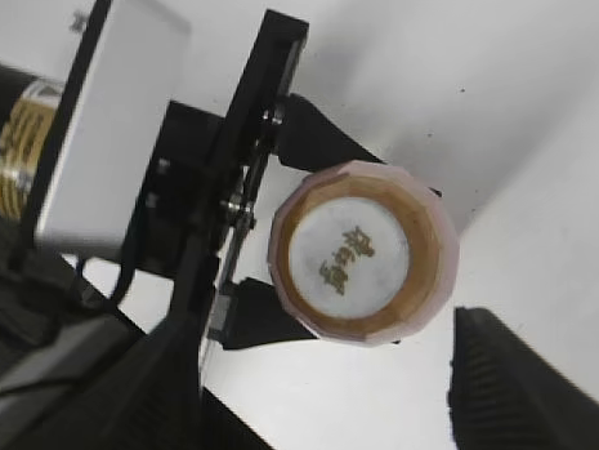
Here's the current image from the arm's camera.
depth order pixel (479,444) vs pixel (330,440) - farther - pixel (330,440)
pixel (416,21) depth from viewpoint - 360 millimetres
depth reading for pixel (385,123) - 362 millimetres
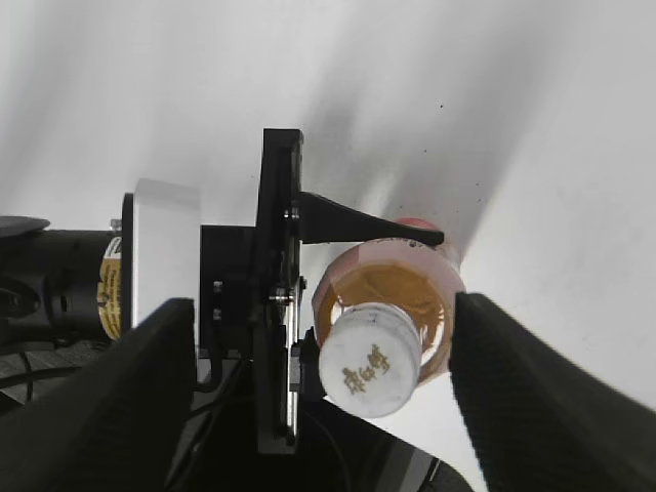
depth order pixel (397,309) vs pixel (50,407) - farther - pixel (397,309)
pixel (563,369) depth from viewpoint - 85 millimetres
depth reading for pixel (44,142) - 417 millimetres
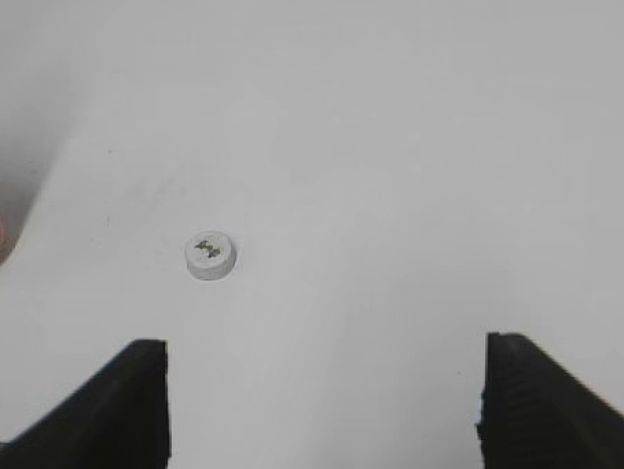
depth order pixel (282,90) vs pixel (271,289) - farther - pixel (282,90)
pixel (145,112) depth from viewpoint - 516 millimetres
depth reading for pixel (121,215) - 454 millimetres
